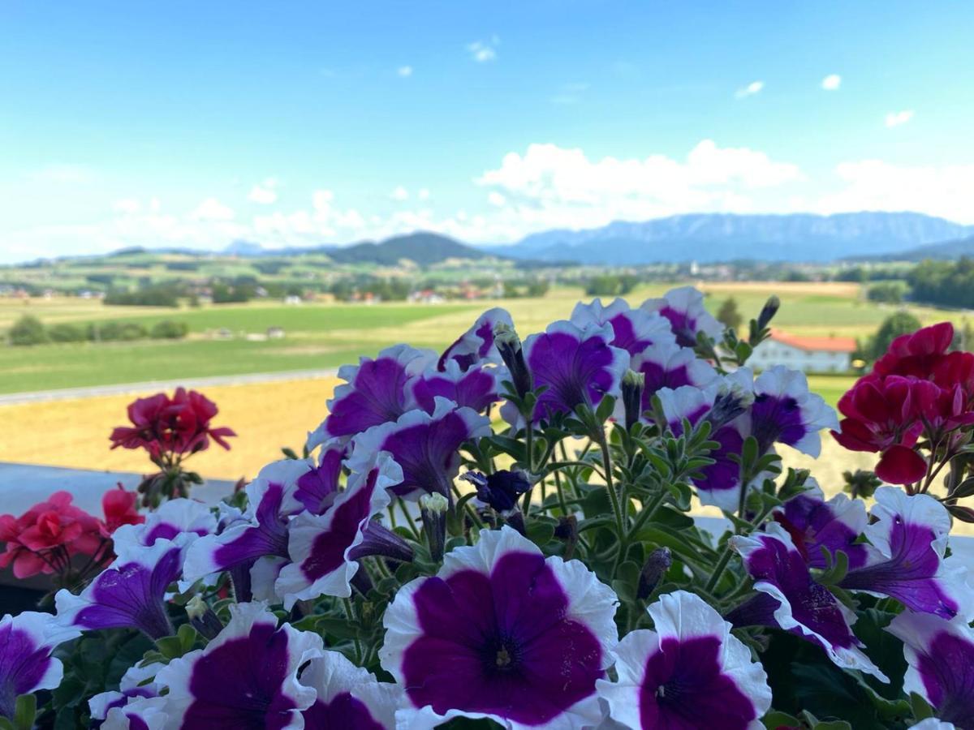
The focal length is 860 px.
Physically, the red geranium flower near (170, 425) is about 3 inches in length.
